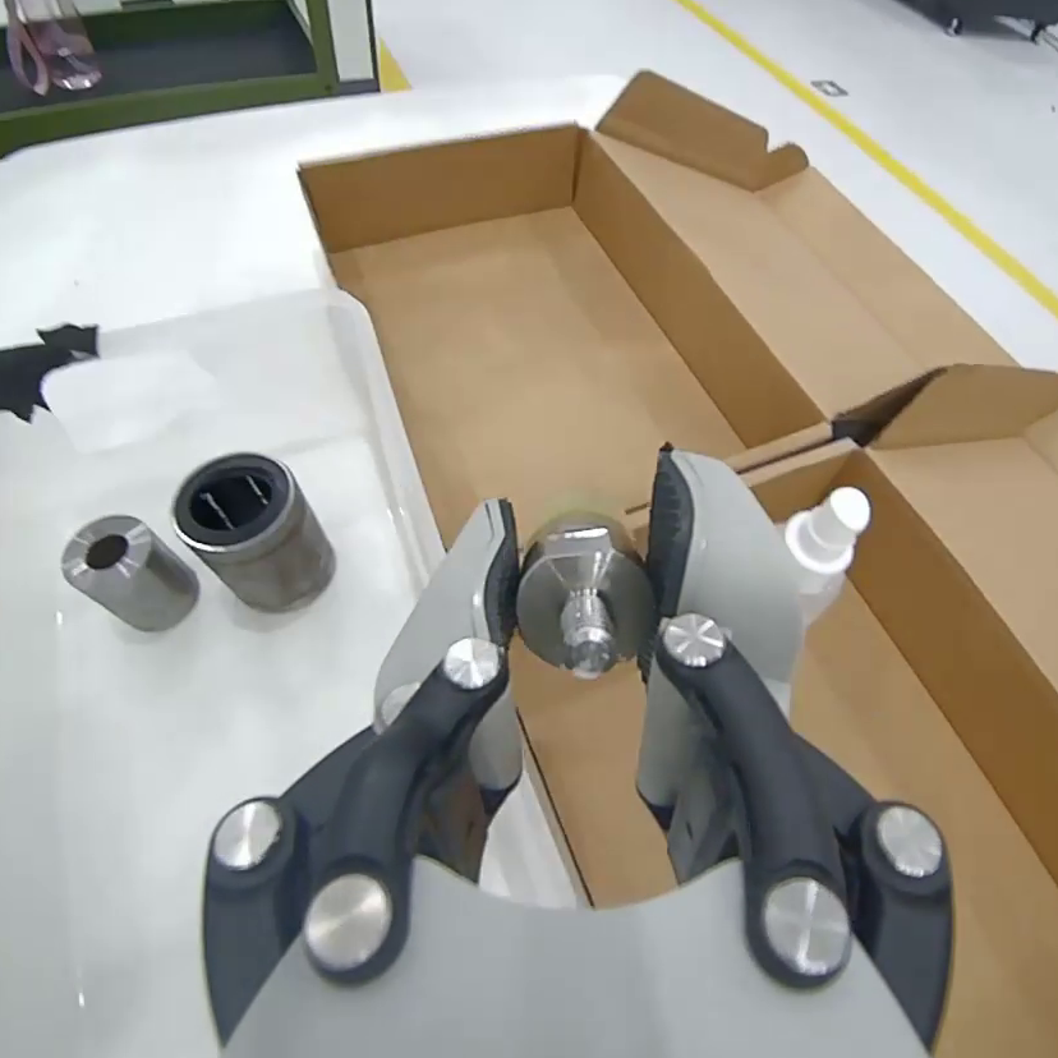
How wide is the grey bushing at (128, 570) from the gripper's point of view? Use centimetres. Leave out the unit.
4.0
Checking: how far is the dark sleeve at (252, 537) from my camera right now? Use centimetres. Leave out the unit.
25.5
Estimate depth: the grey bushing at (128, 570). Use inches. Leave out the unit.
10.3
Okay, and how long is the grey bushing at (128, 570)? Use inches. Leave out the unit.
2.4
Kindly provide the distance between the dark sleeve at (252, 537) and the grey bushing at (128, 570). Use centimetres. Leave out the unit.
6.4
